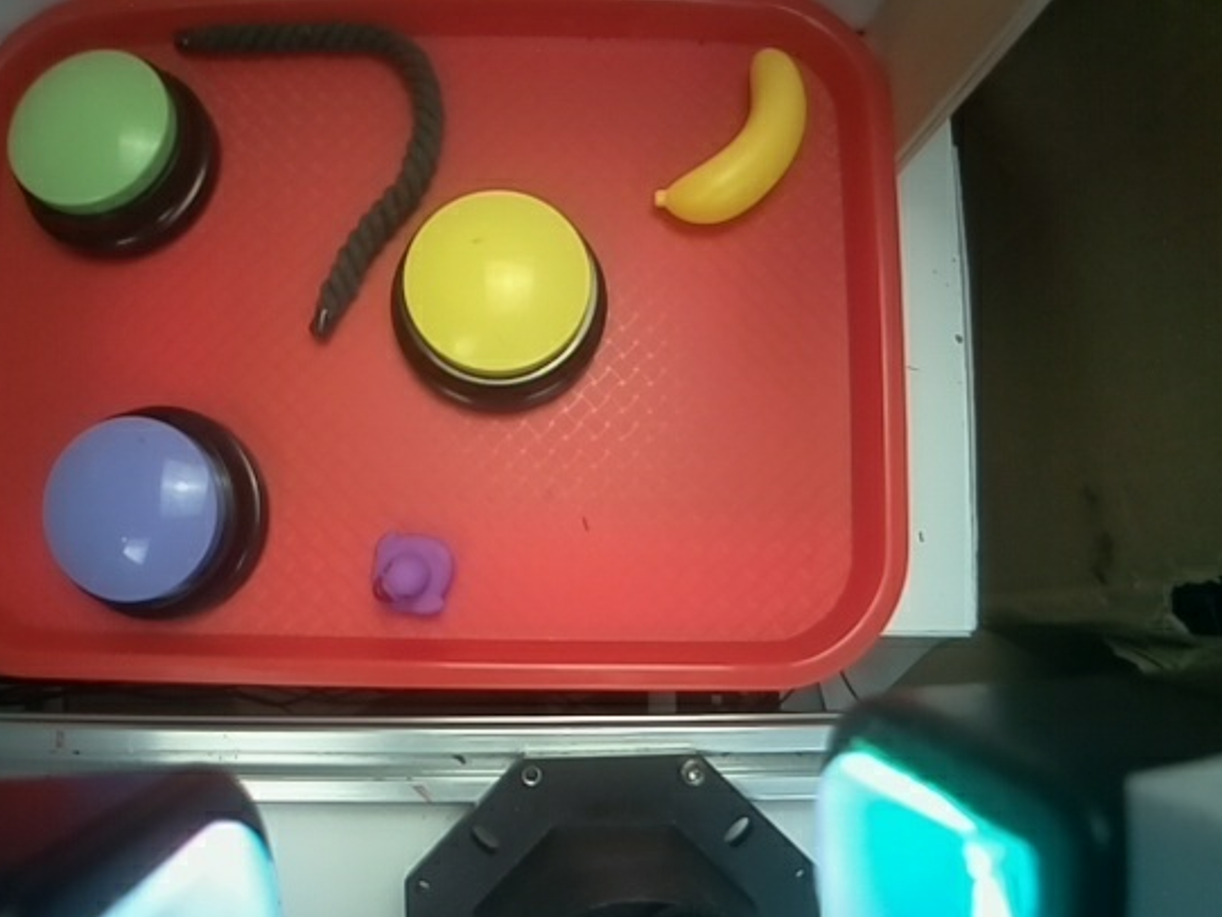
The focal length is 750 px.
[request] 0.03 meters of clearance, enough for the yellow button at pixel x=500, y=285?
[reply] no
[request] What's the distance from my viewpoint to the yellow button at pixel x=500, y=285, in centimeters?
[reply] Maybe 28.2 centimeters.
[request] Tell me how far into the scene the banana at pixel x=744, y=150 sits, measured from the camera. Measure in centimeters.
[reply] Roughly 31.3 centimeters from the viewpoint.
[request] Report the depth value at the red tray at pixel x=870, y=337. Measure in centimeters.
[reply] It's roughly 32.1 centimeters from the lens.
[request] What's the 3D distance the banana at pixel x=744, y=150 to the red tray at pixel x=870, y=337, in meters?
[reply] Straight line: 0.098 meters.
